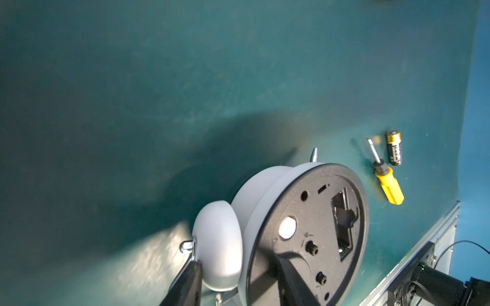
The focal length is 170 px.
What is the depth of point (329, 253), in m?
0.117
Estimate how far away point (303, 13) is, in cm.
14.4
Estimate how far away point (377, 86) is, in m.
0.212
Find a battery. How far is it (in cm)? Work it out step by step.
Pixel: (394, 148)
Edges: (392, 130), (397, 165)
Span in the image = √((397 - 392)² + (165 - 130)²) = 35 px
Physical span ≈ 5.1 cm
Distance from the camera = focal length × physical span / span in the image = 170 × 5.1 / 35 = 24.8 cm
